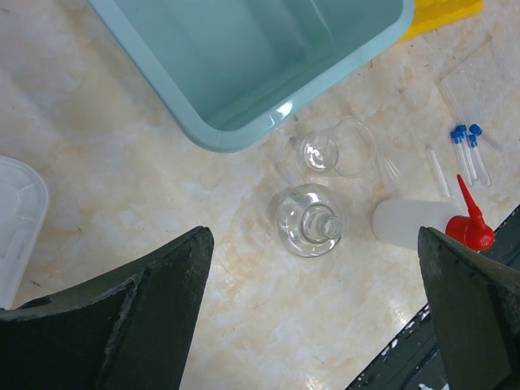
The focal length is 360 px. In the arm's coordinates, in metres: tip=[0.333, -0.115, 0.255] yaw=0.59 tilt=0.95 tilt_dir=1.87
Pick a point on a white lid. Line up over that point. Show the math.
White lid: at (0, 188)
Where the gripper would land: (226, 212)
Gap right in the picture ≈ -0.184 m
Gap up in the picture ≈ 0.023 m
Picture right, in the arm's axes = (cos(yaw), sin(yaw)) = (cos(0.59), sin(0.59)) = (0.831, 0.556)
Picture up, in the arm's axes = (-sin(yaw), cos(yaw)) = (-0.556, 0.831)
Move = gap right × picture right + gap up × picture up = -0.184 × (0.831, 0.556) + 0.023 × (-0.556, 0.831) = (-0.166, -0.083) m
Target = tip + move = (0.333, -0.115) + (-0.166, -0.083) = (0.167, -0.198) m
Distance to move = √((-0.166)² + (-0.083)²) = 0.186 m
Lined up before moving (within 0.02 m)? 0.186 ≥ 0.02, so no
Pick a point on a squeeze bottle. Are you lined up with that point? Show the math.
Squeeze bottle: at (399, 219)
Where the gripper would land: (226, 212)
Gap right in the picture ≈ 0.190 m
Gap up in the picture ≈ -0.008 m
Picture right, in the arm's axes = (cos(yaw), sin(yaw)) = (cos(0.59), sin(0.59)) = (0.831, 0.556)
Picture up, in the arm's axes = (-sin(yaw), cos(yaw)) = (-0.556, 0.831)
Move = gap right × picture right + gap up × picture up = 0.190 × (0.831, 0.556) + (-0.008) × (-0.556, 0.831) = (0.162, 0.099) m
Target = tip + move = (0.333, -0.115) + (0.162, 0.099) = (0.495, -0.016) m
Distance to move = √(0.162² + 0.099²) = 0.190 m
Lined up (within 0.02 m)? 0.190 ≥ 0.02, so no
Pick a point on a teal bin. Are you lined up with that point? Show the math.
Teal bin: at (238, 52)
Where the gripper would land: (226, 212)
Gap right in the picture ≈ 0.009 m
Gap up in the picture ≈ 0.167 m
Picture right, in the arm's axes = (cos(yaw), sin(yaw)) = (cos(0.59), sin(0.59)) = (0.831, 0.556)
Picture up, in the arm's axes = (-sin(yaw), cos(yaw)) = (-0.556, 0.831)
Move = gap right × picture right + gap up × picture up = 0.009 × (0.831, 0.556) + 0.167 × (-0.556, 0.831) = (-0.085, 0.144) m
Target = tip + move = (0.333, -0.115) + (-0.085, 0.144) = (0.248, 0.029) m
Distance to move = √((-0.085)² + 0.144²) = 0.167 m
Lined up (within 0.02 m)? 0.167 ≥ 0.02, so no
